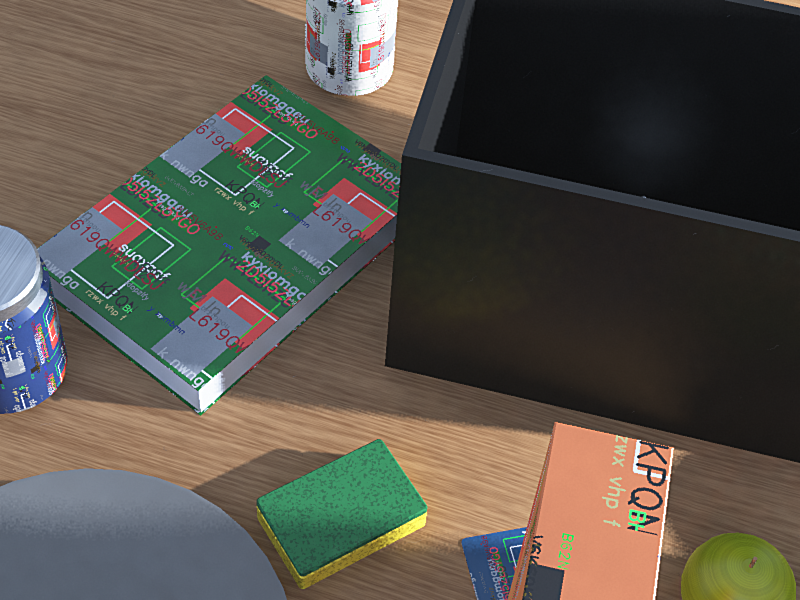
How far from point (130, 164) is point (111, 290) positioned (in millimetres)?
150

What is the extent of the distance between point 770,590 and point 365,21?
0.520 metres

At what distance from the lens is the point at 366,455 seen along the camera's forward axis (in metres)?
0.938

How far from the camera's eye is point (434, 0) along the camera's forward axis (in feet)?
4.079

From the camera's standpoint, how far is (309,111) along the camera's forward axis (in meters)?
1.112

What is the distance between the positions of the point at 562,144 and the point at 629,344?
0.208 m

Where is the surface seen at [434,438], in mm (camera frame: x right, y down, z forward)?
(24, 95, 978)

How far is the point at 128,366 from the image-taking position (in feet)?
3.279

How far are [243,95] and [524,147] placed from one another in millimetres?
224

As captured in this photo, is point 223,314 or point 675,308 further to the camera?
point 223,314

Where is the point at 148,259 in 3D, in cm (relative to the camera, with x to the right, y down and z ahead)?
(-17.9, -2.9, 101.7)

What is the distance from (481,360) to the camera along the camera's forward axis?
97.8 centimetres

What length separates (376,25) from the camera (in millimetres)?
1108

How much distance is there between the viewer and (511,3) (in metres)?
0.977

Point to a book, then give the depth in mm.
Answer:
[227, 241], 1030 mm

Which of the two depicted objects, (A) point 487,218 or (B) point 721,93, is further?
(B) point 721,93

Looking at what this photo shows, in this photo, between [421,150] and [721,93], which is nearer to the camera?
[421,150]

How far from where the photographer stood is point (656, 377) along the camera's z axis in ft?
3.100
